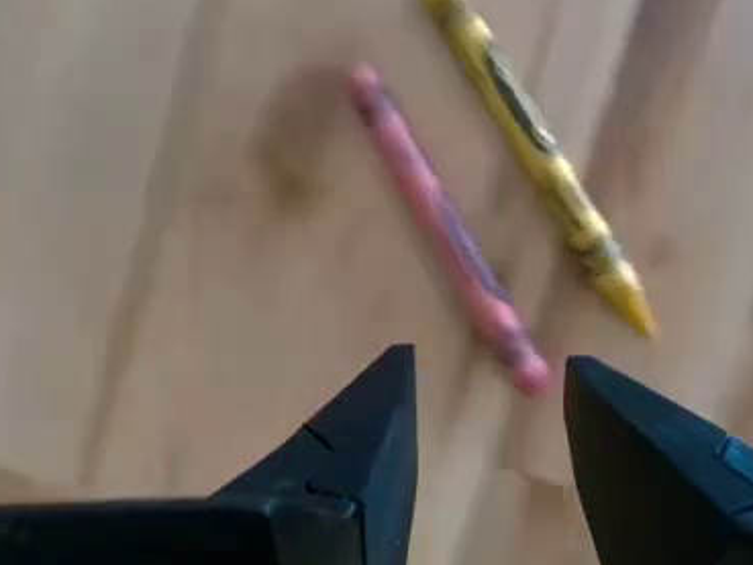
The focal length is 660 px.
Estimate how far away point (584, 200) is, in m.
0.147
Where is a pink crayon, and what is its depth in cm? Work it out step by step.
Position in the image: (437, 225)
Endpoints: (354, 70), (539, 395)
Apparent span = √((539 − 354)² + (395 − 70)²) = 374 px
True span ≈ 8.5 cm
Distance from the camera = focal length × true span ÷ apparent span = 660 × 8.5 ÷ 374 = 15.0 cm
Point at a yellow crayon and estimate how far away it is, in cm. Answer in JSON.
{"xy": [535, 147], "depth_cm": 14.7}
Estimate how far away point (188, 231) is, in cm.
15.7
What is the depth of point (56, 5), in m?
0.158
